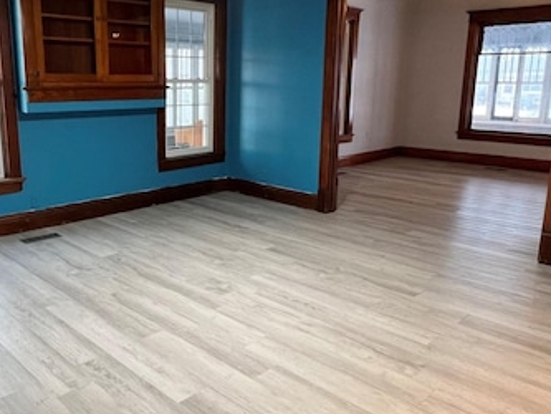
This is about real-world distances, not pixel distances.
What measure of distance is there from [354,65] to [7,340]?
6.66m

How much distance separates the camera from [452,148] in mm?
8942

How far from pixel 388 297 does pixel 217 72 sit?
11.7ft

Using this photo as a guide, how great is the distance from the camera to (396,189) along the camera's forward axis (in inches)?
259

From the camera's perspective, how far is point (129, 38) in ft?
14.8

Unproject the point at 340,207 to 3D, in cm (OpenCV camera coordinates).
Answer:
(67, 0, 554)

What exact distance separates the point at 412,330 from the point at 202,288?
1307mm

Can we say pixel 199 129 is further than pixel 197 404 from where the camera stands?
Yes

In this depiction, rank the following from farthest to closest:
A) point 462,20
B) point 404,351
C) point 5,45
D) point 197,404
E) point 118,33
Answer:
point 462,20
point 118,33
point 5,45
point 404,351
point 197,404

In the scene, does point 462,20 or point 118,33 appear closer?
point 118,33

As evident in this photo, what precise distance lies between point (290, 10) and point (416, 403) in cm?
419

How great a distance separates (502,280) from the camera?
146 inches

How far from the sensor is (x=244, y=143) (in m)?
5.88

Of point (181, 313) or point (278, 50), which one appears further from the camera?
point (278, 50)

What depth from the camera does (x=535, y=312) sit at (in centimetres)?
325

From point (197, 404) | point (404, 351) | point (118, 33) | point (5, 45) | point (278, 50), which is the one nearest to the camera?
point (197, 404)

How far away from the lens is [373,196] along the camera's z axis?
242 inches

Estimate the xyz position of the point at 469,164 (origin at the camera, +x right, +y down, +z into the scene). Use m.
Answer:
(3.18, -0.74, 8.72)

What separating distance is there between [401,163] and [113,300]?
6644mm

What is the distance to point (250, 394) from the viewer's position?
86.8 inches

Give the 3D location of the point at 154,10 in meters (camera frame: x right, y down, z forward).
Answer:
(-1.23, -1.98, 4.58)

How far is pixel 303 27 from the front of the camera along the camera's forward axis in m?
5.12

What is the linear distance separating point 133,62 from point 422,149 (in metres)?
6.20
